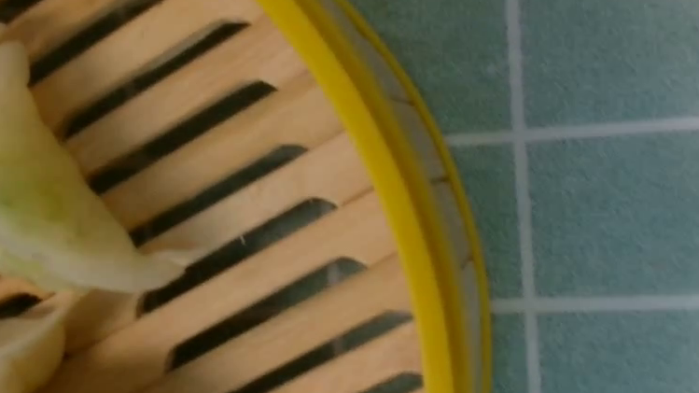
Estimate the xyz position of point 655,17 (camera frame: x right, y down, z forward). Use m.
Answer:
(0.067, -0.039, 0.186)

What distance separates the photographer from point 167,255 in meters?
0.183

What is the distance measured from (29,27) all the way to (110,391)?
8.4cm

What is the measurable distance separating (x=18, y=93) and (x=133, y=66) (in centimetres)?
2.4

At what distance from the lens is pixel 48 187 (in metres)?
0.176

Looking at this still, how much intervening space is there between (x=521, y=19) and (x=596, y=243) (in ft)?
0.175

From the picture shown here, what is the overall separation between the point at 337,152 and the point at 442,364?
57mm

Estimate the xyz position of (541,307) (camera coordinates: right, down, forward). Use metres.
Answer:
(0.045, 0.026, 0.195)

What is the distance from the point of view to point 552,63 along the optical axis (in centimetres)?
19.2

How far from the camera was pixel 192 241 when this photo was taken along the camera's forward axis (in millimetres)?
187

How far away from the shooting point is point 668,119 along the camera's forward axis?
0.611 feet

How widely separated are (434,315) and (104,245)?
76 mm

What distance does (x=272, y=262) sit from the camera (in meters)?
0.186

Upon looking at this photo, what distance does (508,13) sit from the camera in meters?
0.193

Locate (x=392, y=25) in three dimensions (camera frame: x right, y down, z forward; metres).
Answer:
(0.010, -0.039, 0.200)

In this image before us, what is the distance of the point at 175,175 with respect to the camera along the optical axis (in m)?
0.187

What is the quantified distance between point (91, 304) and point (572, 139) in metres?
0.115

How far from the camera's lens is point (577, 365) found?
19.3cm
